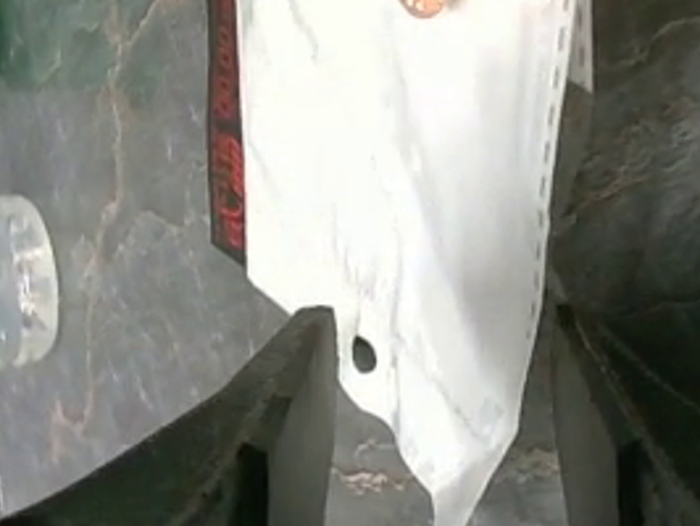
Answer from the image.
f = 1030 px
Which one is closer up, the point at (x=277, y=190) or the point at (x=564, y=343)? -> The point at (x=277, y=190) and the point at (x=564, y=343) differ in depth, and the closer of them is the point at (x=564, y=343).
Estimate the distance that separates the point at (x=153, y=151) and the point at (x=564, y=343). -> The point at (x=153, y=151) and the point at (x=564, y=343) sit about 17.5 cm from each other.
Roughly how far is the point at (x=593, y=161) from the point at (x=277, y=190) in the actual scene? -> The estimated distance from the point at (x=277, y=190) to the point at (x=593, y=161) is 8.0 cm.
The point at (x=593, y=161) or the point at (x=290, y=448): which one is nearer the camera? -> Measured from the camera, the closer of the point at (x=593, y=161) and the point at (x=290, y=448) is the point at (x=290, y=448).
